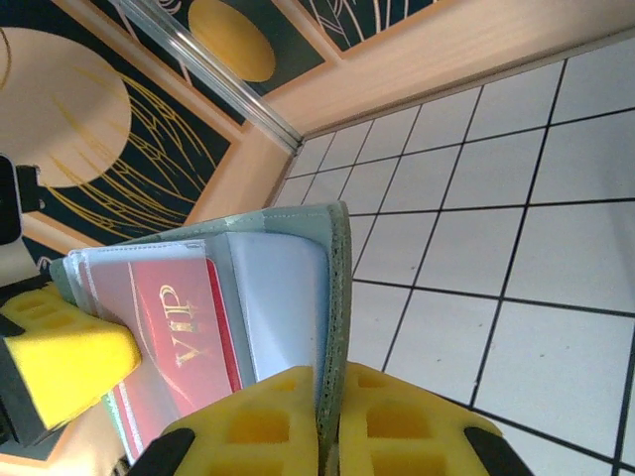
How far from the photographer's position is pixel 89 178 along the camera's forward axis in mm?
673

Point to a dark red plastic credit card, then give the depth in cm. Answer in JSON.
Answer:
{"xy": [179, 327], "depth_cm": 12.7}

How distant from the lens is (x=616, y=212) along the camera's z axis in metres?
0.320

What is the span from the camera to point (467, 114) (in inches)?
20.18

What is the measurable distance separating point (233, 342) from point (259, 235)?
0.034 metres

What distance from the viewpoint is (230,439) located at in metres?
0.064

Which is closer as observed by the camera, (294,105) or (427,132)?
(427,132)

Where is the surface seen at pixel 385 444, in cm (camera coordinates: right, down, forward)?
(1.0, 3.1, 5.9)

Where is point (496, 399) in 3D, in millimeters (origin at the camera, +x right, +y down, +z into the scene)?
(145, 127, 313)

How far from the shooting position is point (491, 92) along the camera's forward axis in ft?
1.643

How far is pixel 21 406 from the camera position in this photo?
0.141m

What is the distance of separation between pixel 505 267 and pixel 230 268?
321 millimetres

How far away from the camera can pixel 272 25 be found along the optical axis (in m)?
0.644

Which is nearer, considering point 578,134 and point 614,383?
point 614,383

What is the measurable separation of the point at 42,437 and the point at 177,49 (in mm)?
765

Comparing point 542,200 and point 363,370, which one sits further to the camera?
point 542,200

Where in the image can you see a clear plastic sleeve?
(283,288)

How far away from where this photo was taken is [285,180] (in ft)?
2.646

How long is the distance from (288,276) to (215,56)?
791 mm
